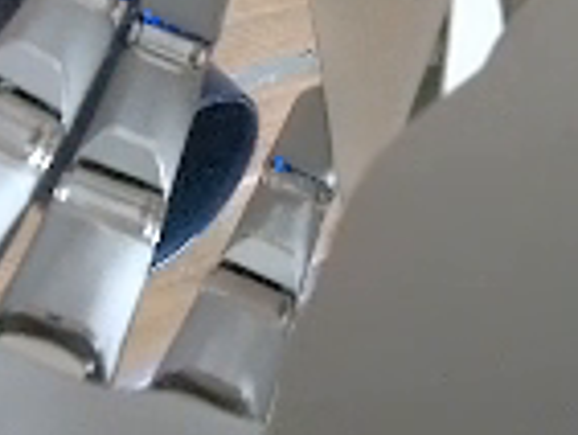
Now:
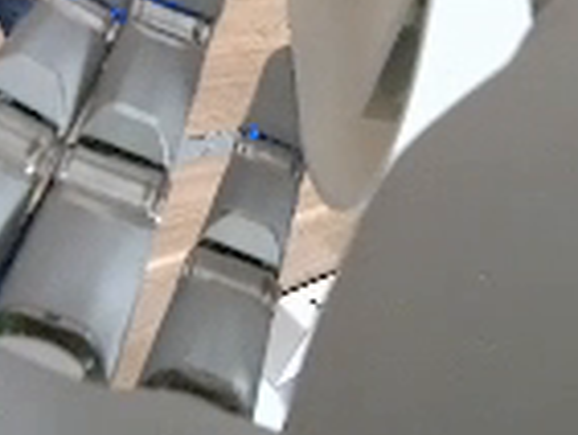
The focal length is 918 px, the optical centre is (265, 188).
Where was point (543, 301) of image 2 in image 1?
moved
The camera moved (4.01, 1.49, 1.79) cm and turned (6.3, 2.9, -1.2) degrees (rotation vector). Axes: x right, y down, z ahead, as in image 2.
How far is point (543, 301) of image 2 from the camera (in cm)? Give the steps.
Match in image 1: it moved, so can't triangulate
Depth ~ 6.1 cm
